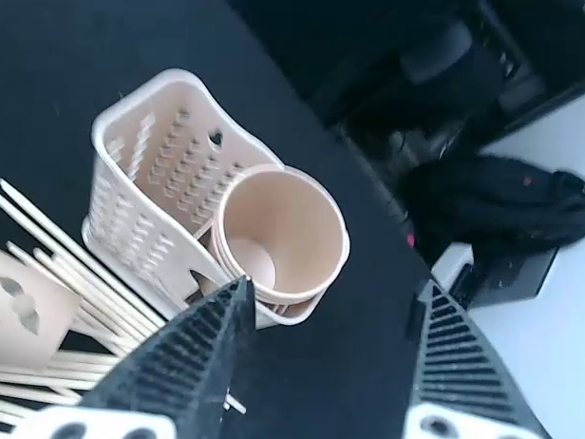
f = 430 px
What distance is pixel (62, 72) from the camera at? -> 0.377 metres
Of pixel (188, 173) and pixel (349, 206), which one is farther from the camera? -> pixel (349, 206)
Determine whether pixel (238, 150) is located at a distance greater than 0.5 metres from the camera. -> nope
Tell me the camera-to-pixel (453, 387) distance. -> 0.088 metres
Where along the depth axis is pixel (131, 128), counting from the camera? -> 0.266 metres
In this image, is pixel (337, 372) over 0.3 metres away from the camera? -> yep
